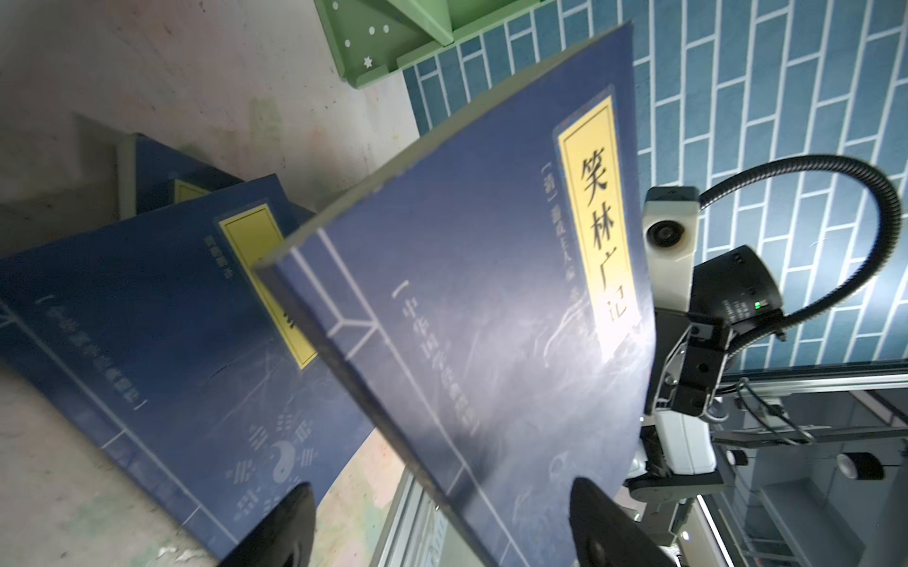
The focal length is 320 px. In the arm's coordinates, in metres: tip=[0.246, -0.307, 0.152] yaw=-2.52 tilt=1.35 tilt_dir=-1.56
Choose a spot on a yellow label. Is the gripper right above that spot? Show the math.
Yellow label: at (597, 213)
Going straight down, the gripper lands at: (439, 494)
Error right in the picture ~ 0.008 m
Error up in the picture ~ 0.087 m
Picture right, in the arm's axes = (cos(yaw), sin(yaw)) = (cos(-2.52), sin(-2.52)) = (-0.813, -0.582)
Picture up, in the arm's axes = (-sin(yaw), cos(yaw)) = (0.582, -0.813)
Move = error right * picture right + error up * picture up = 0.008 * (-0.813, -0.582) + 0.087 * (0.582, -0.813) = (0.044, -0.075) m
Target = tip + move = (0.246, -0.307) + (0.044, -0.075) = (0.290, -0.382) m
Distance to move = sqrt(0.044**2 + (-0.075)**2) = 0.087 m
Lined up (within 0.02 m)? 0.087 >= 0.02, so no
